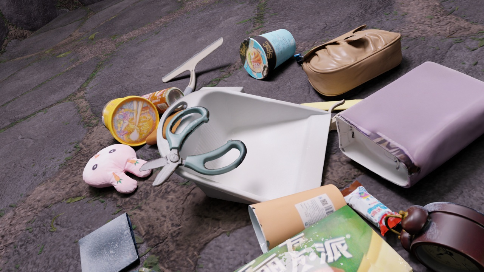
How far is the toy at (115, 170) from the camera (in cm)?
75.0
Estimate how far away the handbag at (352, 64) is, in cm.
74.6
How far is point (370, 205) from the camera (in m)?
0.471
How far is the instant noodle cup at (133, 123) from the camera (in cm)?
85.0
